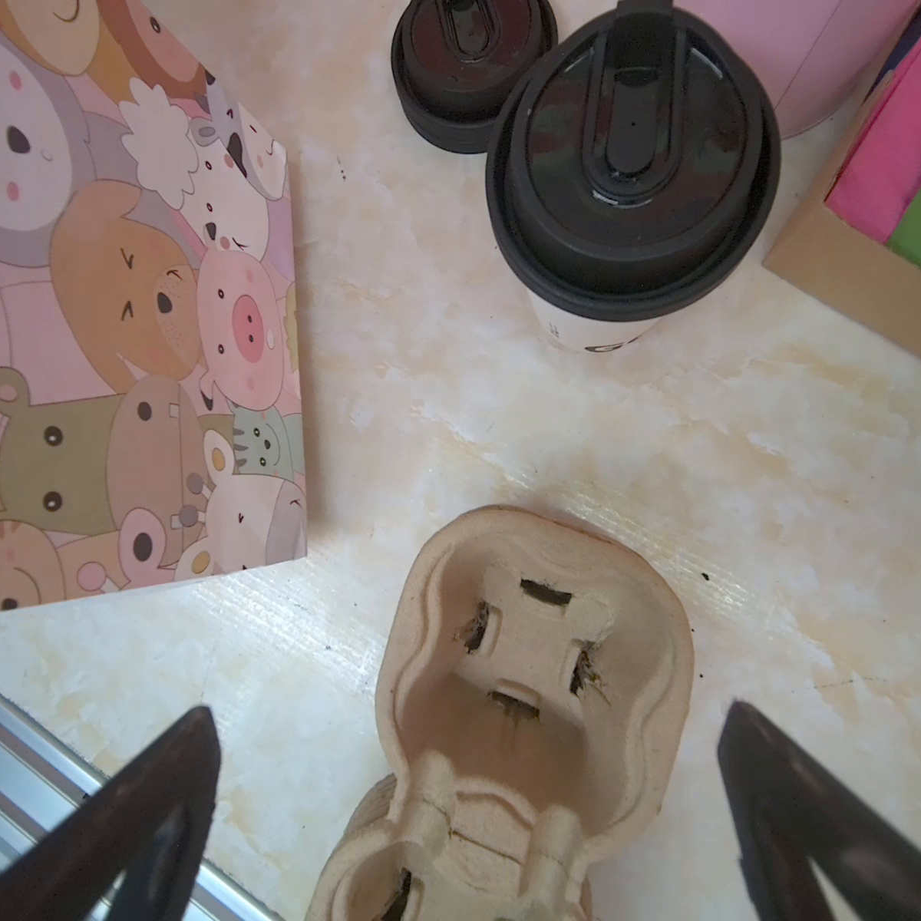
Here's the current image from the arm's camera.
Question: what sideways move puts the gripper in line with the black lid at pixel [636, 145]? Answer in millimeters.
Answer: 49 mm to the right

Question: what depth is the black lid at pixel [636, 145] at
Answer in millimeters.
Answer: 151 mm

Question: Vertically, in the gripper's view, how far is the black lid at pixel [636, 145] from the jaws' center line? Answer in millimeters.
Answer: 93 mm up

